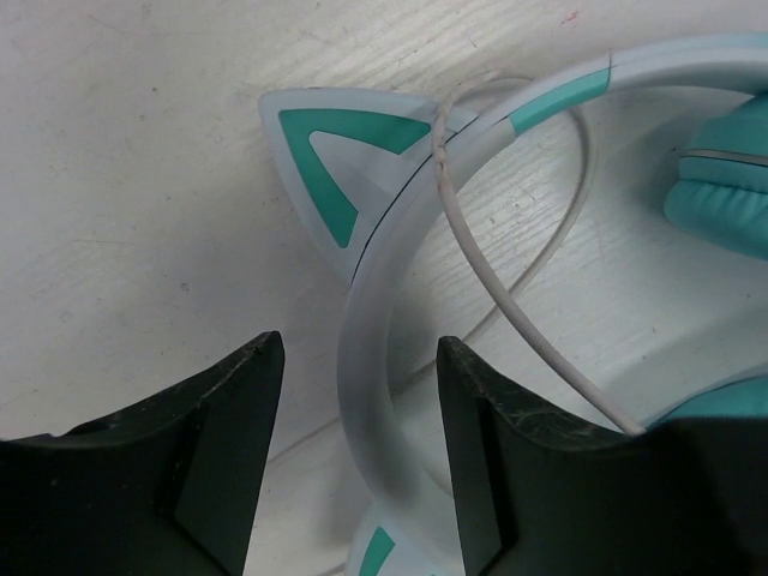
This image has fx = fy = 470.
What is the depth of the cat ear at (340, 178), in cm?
13.8
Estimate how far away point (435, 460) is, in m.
0.176
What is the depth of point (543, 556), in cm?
6.2
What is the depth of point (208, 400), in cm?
9.0
